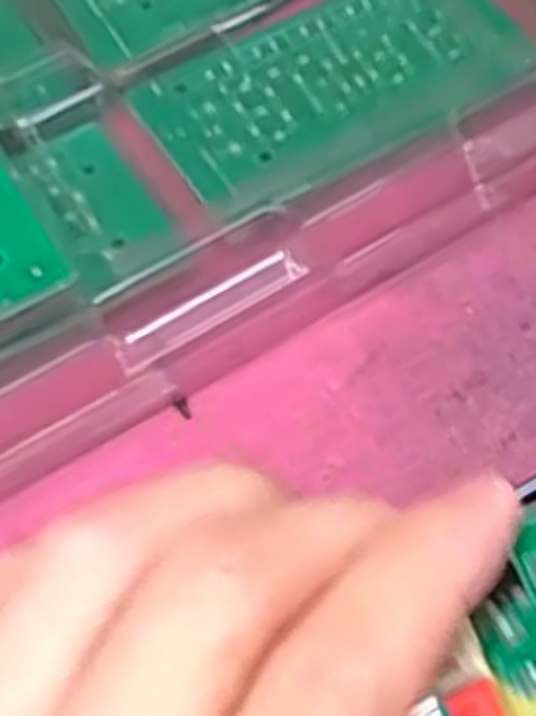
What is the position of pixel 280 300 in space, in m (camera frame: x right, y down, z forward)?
(0.004, -0.015, 0.307)

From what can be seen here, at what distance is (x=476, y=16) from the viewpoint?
338 mm

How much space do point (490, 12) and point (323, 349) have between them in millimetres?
114

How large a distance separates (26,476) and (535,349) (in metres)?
0.128

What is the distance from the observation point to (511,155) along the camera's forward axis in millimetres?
319

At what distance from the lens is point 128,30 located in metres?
0.353

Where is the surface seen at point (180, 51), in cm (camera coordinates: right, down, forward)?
(-2.4, -8.6, 34.5)

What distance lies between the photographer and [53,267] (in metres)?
0.298

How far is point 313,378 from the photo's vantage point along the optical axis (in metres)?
0.301

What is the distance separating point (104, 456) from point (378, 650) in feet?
0.553

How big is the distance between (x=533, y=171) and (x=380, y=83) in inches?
1.94

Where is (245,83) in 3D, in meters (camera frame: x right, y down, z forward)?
(-0.006, -0.076, 0.337)

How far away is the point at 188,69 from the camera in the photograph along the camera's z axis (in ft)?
1.119

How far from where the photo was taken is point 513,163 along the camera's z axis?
0.319m

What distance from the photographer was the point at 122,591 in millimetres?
146

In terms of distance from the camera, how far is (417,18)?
13.40 inches

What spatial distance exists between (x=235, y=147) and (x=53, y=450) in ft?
0.306

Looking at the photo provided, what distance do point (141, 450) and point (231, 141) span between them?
8.7cm
